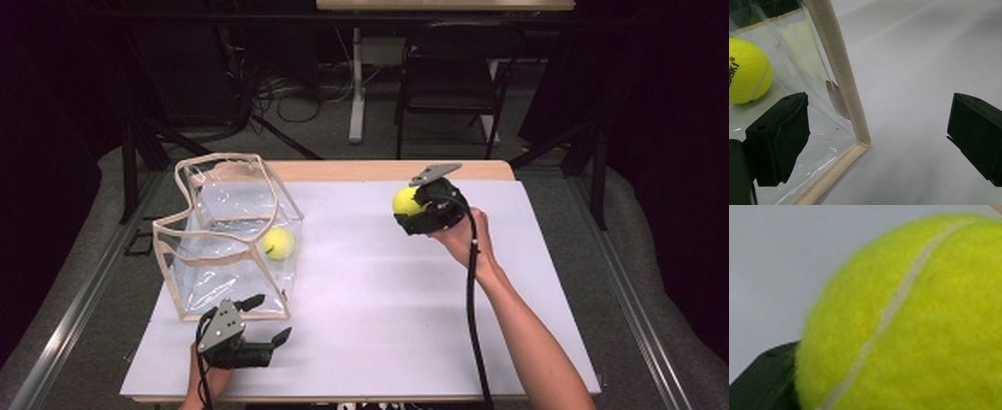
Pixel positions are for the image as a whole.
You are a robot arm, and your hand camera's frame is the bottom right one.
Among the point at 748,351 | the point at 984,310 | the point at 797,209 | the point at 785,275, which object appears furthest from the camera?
the point at 797,209

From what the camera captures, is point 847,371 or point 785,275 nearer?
point 847,371

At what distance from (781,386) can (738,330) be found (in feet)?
0.642

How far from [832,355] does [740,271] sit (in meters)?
0.230

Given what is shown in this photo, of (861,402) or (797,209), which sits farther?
(797,209)

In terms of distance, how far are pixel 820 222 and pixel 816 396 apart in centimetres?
25.4

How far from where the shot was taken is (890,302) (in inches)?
2.70

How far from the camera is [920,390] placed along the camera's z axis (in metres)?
0.065

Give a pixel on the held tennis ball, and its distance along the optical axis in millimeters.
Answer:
(970,380), 63 millimeters

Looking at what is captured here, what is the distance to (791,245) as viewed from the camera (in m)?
0.305

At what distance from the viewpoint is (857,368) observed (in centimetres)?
6.9

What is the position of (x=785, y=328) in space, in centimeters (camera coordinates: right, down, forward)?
(-4.6, 1.3, 26.9)

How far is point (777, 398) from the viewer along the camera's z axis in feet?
0.246

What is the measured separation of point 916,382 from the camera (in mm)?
65

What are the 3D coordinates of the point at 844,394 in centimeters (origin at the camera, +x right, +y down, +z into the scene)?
(-0.3, 1.4, 7.0)

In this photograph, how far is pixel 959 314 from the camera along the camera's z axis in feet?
0.213

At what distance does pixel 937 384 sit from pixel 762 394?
3.0 centimetres

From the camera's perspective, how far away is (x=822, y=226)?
1.037 ft
